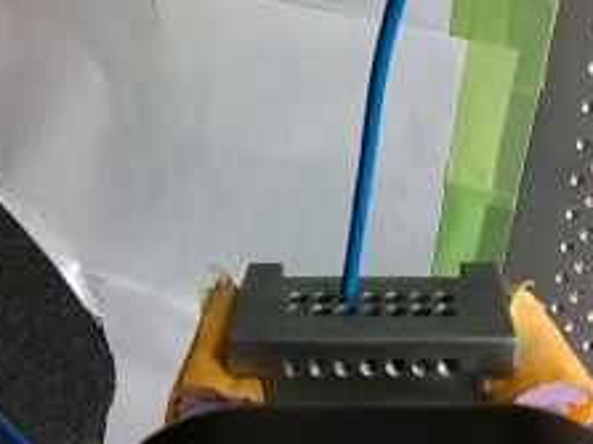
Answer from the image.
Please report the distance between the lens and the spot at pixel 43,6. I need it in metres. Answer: 0.518 m
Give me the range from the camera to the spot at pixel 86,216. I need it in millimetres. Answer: 607 mm
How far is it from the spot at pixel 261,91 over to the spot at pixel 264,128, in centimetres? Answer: 2.4 cm
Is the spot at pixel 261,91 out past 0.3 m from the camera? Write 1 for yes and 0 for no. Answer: 1
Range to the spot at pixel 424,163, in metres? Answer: 0.442 m
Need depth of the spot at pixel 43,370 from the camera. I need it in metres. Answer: 0.632 m
